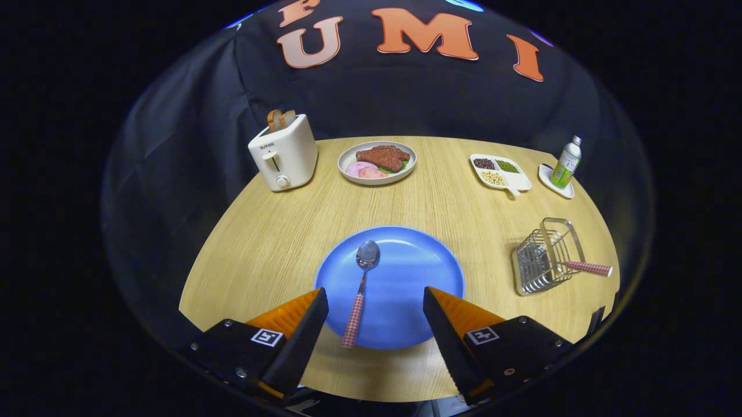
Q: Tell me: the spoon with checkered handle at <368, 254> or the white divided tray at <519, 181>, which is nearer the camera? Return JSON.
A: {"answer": "spoon with checkered handle"}
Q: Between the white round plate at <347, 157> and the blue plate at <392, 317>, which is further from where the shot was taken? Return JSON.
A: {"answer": "white round plate"}
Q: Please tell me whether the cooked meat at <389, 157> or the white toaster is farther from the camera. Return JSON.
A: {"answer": "cooked meat"}
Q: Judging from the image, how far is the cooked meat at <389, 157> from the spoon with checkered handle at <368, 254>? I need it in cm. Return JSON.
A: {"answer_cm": 29.3}
